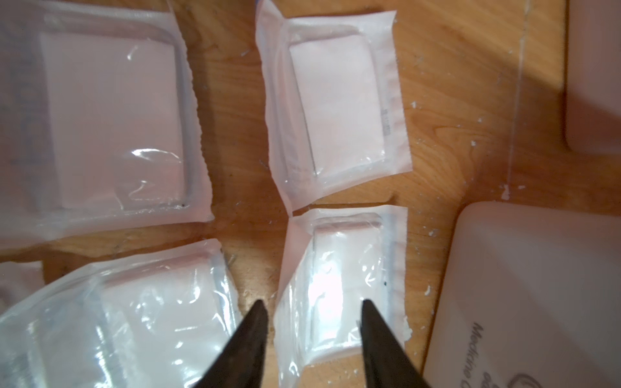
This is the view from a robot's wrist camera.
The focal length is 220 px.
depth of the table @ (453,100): 17 centimeters
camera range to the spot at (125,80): 10 centimeters
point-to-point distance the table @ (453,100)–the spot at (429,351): 18 centimeters
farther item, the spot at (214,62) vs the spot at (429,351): the spot at (429,351)
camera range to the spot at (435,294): 18 centimeters
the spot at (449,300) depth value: 16 centimeters
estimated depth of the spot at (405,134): 15 centimeters
